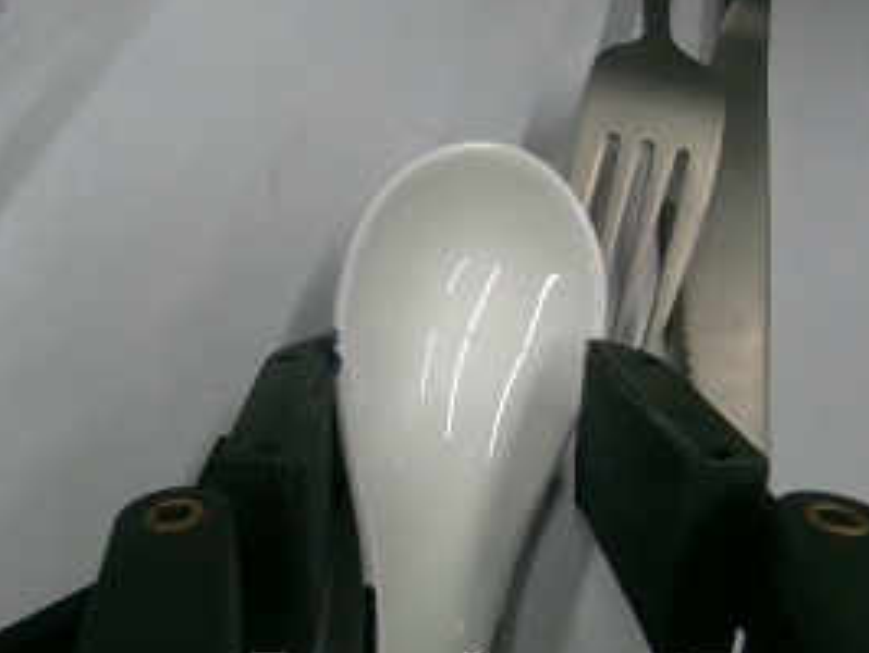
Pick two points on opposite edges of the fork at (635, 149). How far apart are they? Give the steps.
Real size: about 2.3 cm
Opposite edges: (579, 137), (713, 167)
Size in the image = sqrt((713 - 579)^2 + (167 - 137)^2) = 137 px
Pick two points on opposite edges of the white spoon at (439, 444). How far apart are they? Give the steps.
Real size: about 2.9 cm
Opposite edges: (344, 444), (563, 444)
Size in the image = 563 - 344 = 219 px
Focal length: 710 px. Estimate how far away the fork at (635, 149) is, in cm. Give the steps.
Depth = focal length * real size / size in the image = 710 * 2.3 / 137 = 11.9 cm
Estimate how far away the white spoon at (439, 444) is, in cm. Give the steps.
Depth = focal length * real size / size in the image = 710 * 2.9 / 219 = 9.4 cm
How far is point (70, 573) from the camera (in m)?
0.101
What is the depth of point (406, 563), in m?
0.090
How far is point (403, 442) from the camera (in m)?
0.093
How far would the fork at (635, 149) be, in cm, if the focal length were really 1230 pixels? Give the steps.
Depth = focal length * real size / size in the image = 1230 * 2.3 / 137 = 20.6 cm
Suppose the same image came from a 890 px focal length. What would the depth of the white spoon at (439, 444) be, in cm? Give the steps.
Depth = focal length * real size / size in the image = 890 * 2.9 / 219 = 11.8 cm
